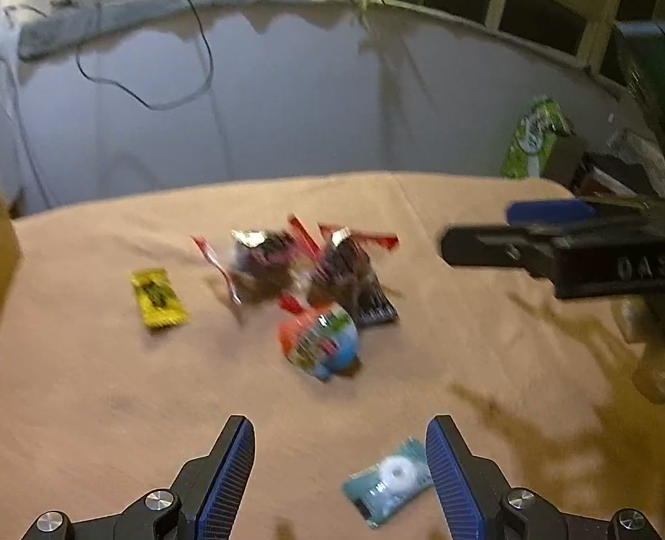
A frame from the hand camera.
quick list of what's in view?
wrapped sweets, tan table surface, gripper, cable, green bag
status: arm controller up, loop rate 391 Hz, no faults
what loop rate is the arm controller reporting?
The arm controller is reporting a loop rate of 391 Hz.
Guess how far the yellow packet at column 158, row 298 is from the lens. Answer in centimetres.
22.4
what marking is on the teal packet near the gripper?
It has a white ring shape printed on it.
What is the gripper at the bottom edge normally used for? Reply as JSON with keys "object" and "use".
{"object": "gripper", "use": "grasping and moving objects"}
